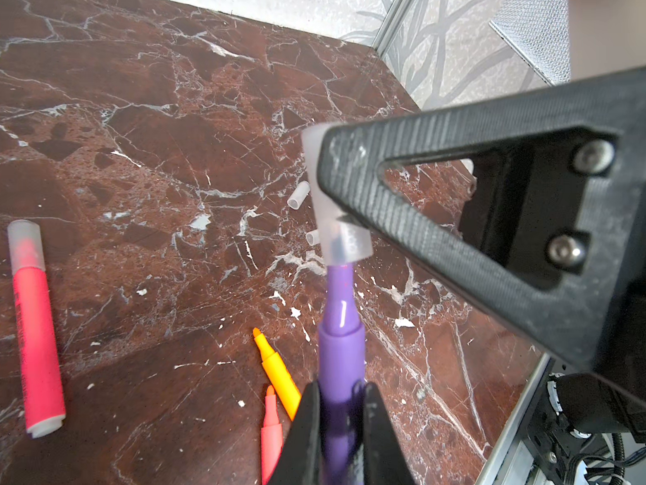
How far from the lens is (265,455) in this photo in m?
0.20

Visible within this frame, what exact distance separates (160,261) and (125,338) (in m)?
0.06

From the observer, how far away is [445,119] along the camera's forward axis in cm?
6.6

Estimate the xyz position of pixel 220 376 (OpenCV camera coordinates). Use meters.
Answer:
(-0.079, 0.098, 0.224)

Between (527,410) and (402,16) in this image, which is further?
(402,16)

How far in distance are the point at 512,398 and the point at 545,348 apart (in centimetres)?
36.3

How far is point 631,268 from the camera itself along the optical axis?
0.06 meters

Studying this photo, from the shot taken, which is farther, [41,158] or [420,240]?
[41,158]

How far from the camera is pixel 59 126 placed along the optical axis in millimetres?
272

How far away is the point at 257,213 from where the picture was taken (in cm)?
31.3

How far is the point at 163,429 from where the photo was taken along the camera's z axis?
0.20 meters

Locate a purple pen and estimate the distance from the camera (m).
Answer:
(341, 337), 0.076 m

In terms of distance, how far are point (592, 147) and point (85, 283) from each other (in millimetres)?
292

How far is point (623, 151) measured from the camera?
5.6cm

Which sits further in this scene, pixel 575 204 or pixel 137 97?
pixel 137 97

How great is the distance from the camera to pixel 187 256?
26.0 cm

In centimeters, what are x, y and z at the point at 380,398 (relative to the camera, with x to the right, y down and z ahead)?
(1.5, 3.9, 7.3)

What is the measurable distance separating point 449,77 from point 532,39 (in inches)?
7.39
